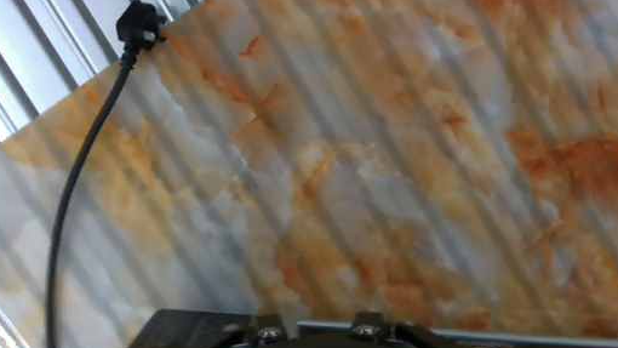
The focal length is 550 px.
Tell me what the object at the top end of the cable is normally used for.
It is normally used to connect an electrical device to a power socket.
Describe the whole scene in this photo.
A marbled surface in orange, white and grey fills most of the view, crossed by diagonal bands of shadow. A black cable runs down the left side from a plug near the top, next to a pale ridged area in the corner. Dark parts, probably belonging to the gripper, show along the bottom edge.
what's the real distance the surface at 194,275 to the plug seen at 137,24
about 210 mm
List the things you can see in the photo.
A black cable with a plug, a marbled orange and white surface, a pale ridged area, and dark gripper parts at the bottom edge.
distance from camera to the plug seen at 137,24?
about 430 mm
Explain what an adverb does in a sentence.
An adverb modifies a verb, an adjective or another adverb, often saying how, when or where something happens.
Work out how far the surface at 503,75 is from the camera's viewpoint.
about 467 mm
